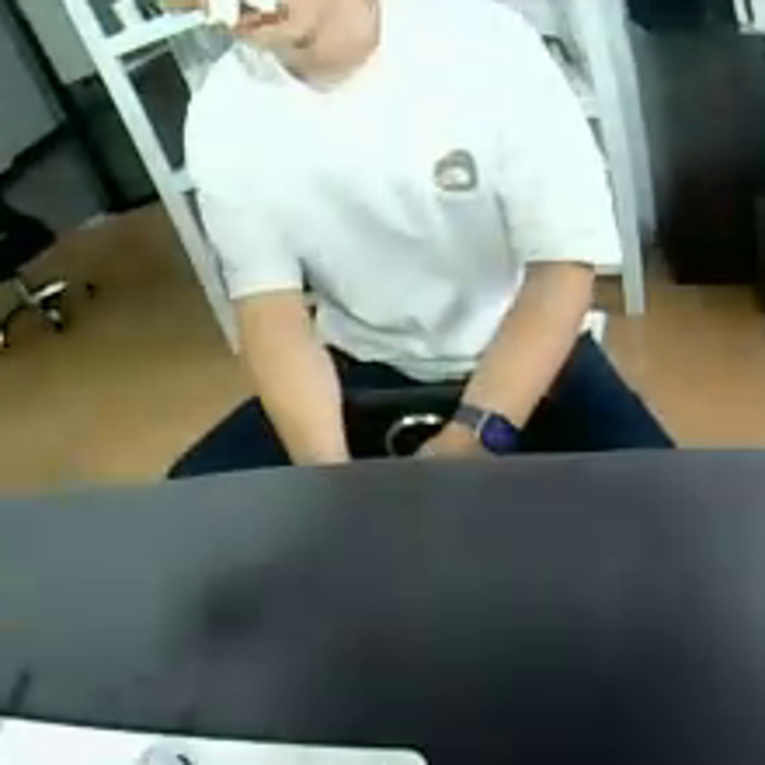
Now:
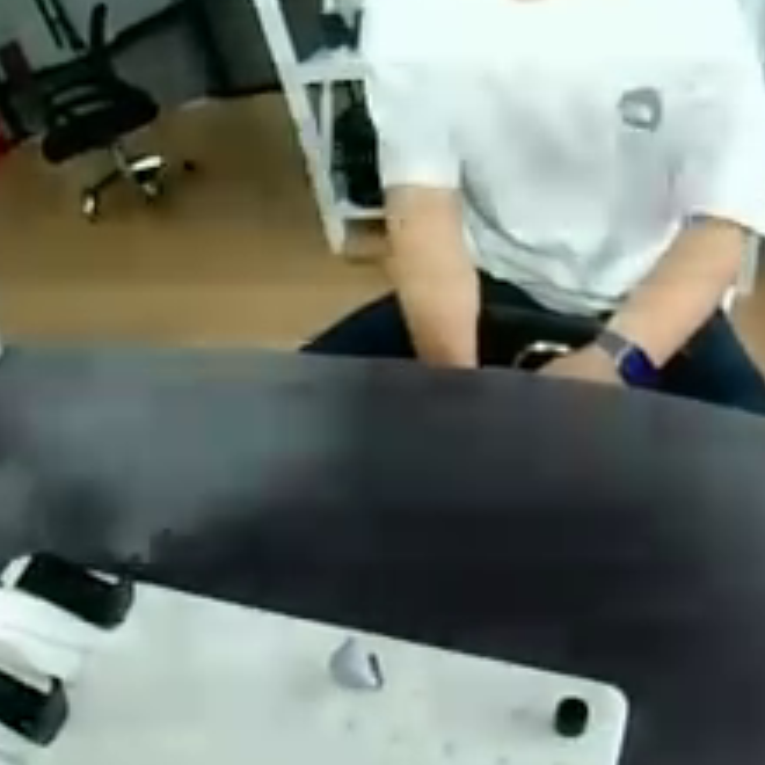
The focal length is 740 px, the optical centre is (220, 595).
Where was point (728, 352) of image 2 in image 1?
[604, 387]
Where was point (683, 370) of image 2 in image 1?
[551, 421]
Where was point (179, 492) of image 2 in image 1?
[34, 631]
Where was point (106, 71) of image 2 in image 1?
[0, 202]
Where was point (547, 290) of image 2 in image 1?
[411, 362]
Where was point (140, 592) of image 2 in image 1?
[1, 726]
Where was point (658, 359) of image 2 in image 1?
[519, 420]
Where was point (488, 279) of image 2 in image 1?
[351, 364]
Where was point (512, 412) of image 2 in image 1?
[322, 507]
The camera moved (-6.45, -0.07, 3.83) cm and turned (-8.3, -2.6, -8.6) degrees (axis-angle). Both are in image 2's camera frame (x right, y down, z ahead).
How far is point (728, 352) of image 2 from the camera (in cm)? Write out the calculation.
Same point in image 1: (604, 387)
Lens distortion: too large to triangulate
Depth ≈ 65.0 cm
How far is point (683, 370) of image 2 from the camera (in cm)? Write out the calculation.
Same point in image 1: (551, 421)
Lens distortion: too large to triangulate
Depth ≈ 64.8 cm
